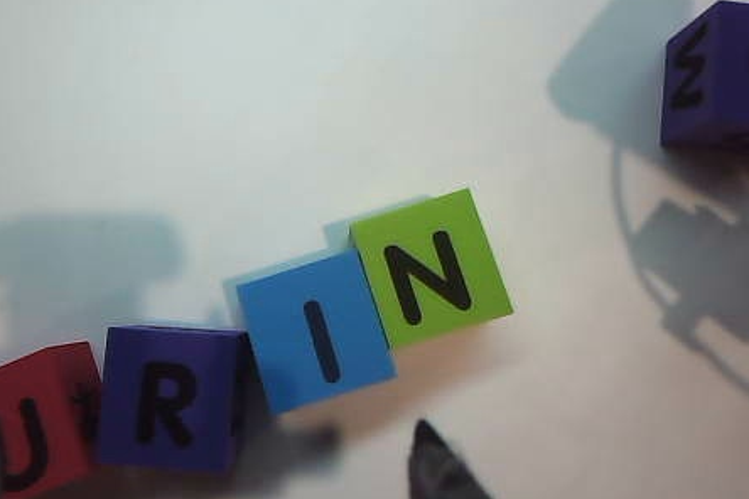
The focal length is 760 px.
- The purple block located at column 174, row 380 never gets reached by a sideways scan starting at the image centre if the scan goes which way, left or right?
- Right
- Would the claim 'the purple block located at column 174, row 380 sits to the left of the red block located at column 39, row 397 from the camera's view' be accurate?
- No
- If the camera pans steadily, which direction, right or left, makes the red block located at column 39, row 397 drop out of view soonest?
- Right
